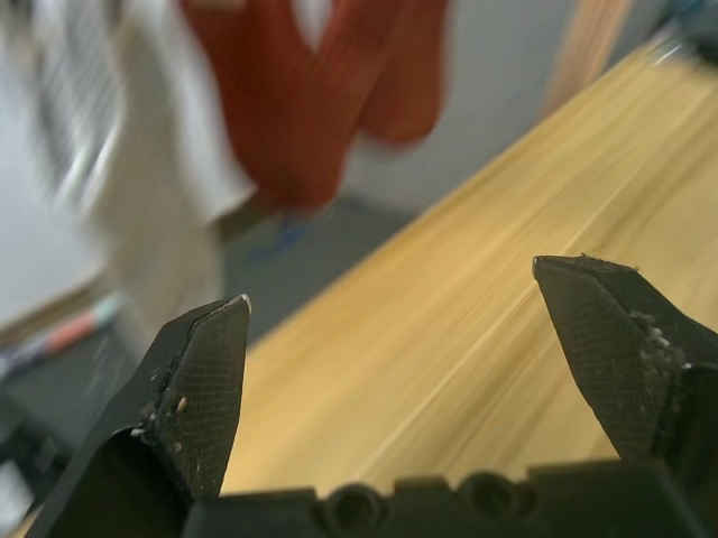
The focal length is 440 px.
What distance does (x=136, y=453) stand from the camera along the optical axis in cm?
6.0

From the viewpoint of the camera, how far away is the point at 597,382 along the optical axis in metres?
0.082

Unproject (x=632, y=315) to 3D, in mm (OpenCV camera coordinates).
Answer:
(42, 8, 68)

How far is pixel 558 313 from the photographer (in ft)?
0.321

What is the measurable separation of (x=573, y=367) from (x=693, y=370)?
0.035 metres

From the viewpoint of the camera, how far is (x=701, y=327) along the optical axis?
65mm

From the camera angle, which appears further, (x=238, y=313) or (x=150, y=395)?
(x=238, y=313)

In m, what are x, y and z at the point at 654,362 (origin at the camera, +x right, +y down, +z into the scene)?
(0.042, 0.014, 0.063)

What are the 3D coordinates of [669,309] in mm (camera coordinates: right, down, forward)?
(48, 7, 69)

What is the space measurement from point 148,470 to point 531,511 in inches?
2.03

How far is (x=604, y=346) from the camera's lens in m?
0.077

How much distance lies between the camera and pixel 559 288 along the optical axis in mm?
96

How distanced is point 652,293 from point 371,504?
58mm

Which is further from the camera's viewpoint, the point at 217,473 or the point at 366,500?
the point at 217,473

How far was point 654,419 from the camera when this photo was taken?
2.55 inches

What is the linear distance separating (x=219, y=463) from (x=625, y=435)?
70 mm

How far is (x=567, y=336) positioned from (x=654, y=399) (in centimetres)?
3.0

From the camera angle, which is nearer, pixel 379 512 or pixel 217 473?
pixel 379 512

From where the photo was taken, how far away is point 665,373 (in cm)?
6.1

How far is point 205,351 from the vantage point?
0.078 m
